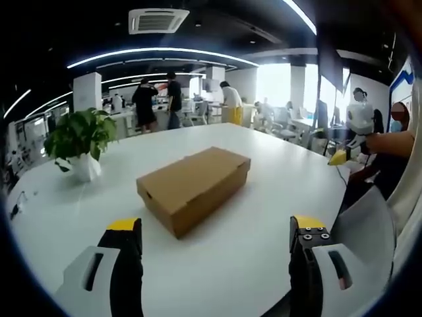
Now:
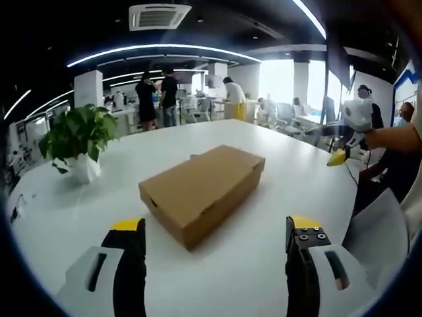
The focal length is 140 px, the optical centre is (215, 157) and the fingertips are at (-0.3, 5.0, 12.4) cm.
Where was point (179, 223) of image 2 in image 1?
[168, 210]
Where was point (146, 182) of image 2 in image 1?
[143, 178]
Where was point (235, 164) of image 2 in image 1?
[223, 164]
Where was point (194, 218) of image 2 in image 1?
[181, 206]
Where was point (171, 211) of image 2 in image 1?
[163, 200]
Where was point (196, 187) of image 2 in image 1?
[185, 182]
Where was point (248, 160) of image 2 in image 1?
[235, 160]
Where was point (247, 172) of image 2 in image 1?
[232, 170]
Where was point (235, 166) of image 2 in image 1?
[222, 165]
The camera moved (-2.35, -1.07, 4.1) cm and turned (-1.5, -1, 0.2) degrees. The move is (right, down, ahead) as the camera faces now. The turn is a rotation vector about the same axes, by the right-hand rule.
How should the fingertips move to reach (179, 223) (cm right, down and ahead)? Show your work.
In image 1: (168, 210)
Lens distortion: too large to triangulate
Depth ≈ 18.7 cm
Right of the camera ≈ -5.4 cm
Down from the camera ≈ 9.8 cm
Offset = (right, down, depth) - fingertips = (-5.4, 9.8, 18.7) - (-0.3, 5.0, 12.4) = (-5.1, 4.8, 6.3) cm
Is that point where the fingertips would close? no
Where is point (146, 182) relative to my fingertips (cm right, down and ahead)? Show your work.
In image 1: (143, 178)
Lens distortion: small
With the camera's turn undone = (143, 178) rotated by (1.5, 1, -0.2) degrees = (146, 174)
Parallax in y = 174 - 182 = -8 px, too small to triangulate
Depth ≈ 27.0 cm
Right of the camera ≈ -15.0 cm
Down from the camera ≈ 5.4 cm
Offset = (right, down, depth) - fingertips = (-15.0, 5.4, 27.0) - (-0.3, 5.0, 12.4) = (-14.7, 0.4, 14.6) cm
Is that point where the fingertips would close? no
